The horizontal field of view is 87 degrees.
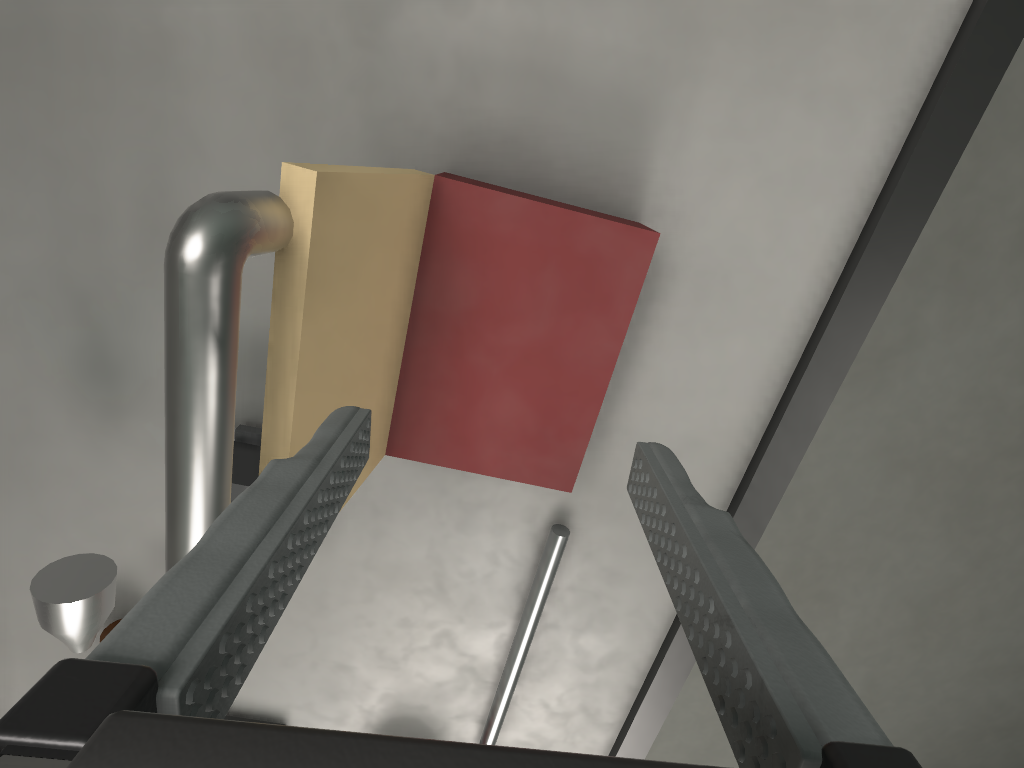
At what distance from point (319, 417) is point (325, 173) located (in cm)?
10.2

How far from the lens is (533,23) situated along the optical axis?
0.31 meters

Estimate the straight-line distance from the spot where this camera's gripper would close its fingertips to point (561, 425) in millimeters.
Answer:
191

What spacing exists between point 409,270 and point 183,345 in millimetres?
155

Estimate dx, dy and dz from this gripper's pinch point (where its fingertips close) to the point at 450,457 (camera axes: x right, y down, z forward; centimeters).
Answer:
(-3.8, 2.9, 19.6)

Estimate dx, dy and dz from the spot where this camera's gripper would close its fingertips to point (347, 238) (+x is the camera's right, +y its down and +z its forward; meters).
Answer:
(-0.061, -0.077, 0.042)

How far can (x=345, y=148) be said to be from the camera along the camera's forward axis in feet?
1.10

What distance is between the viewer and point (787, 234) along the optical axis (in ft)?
1.18

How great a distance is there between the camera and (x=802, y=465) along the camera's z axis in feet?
4.32

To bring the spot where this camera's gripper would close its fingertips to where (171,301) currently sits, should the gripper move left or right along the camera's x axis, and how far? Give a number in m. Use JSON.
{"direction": "left", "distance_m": 0.094}

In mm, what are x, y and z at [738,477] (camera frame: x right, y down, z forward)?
(181, 75, 433)

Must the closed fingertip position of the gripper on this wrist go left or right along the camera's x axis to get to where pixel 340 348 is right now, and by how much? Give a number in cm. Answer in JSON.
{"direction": "left", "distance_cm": 7.1}

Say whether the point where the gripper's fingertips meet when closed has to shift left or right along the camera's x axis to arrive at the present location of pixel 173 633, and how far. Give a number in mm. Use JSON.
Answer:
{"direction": "left", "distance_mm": 44}

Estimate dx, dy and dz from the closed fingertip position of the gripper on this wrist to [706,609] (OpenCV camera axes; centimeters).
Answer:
(4.0, 2.3, -6.4)

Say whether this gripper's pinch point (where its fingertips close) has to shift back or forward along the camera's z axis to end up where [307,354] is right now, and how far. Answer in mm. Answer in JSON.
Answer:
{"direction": "forward", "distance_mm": 37}

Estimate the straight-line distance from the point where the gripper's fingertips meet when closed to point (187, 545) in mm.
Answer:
116

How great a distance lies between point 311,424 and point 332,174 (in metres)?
0.10

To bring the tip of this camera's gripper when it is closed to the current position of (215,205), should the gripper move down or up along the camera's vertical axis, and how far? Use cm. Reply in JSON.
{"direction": "up", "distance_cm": 7.1}

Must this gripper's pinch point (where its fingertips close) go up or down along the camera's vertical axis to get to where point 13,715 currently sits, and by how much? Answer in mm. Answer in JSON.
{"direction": "down", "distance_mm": 16}

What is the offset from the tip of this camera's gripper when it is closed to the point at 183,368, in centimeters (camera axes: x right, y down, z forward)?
(-9.4, -2.5, -0.7)
